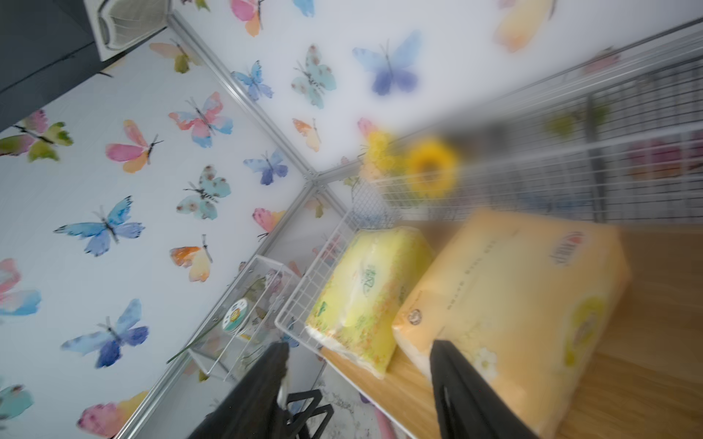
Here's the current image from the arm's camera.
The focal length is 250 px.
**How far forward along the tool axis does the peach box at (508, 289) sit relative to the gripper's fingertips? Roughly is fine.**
5cm in the pointing direction.

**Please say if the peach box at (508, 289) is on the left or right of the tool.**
I'd say right.

